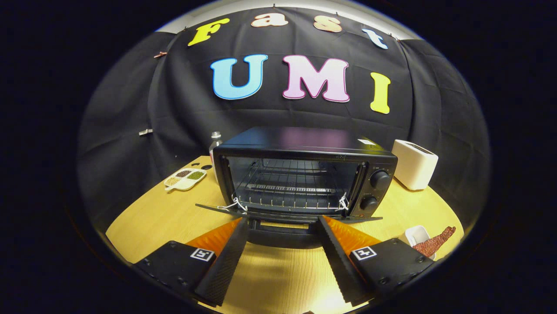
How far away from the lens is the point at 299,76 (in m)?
0.588

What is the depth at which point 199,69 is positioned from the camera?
0.527 m

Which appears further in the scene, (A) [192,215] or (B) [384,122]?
(B) [384,122]

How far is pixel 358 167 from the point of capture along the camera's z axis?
8.60 inches

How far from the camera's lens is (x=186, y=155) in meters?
0.712

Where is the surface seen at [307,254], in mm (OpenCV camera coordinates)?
(45, 187, 200)

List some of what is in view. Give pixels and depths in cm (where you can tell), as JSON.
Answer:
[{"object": "small white dish", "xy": [415, 234]}, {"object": "wire rack", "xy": [287, 189]}, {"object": "black toaster oven", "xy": [304, 148], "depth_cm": 21.3}, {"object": "white toaster", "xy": [414, 164]}, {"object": "wooden table", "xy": [148, 222]}, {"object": "small bottle", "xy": [215, 141], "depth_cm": 37.8}]

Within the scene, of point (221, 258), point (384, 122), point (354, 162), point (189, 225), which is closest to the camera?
point (221, 258)

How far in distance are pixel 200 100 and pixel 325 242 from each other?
0.835m

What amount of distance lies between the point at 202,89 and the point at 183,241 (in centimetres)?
78.6

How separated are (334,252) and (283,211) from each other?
223 mm

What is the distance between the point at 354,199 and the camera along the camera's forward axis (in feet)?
0.776

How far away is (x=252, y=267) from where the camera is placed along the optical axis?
176 millimetres

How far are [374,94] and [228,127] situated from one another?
0.851 meters

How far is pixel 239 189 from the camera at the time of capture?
296 millimetres

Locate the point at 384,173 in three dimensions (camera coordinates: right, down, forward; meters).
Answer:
(0.176, 0.021, 0.202)

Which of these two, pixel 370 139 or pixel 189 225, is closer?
pixel 189 225

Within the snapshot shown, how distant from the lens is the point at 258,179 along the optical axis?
393 millimetres
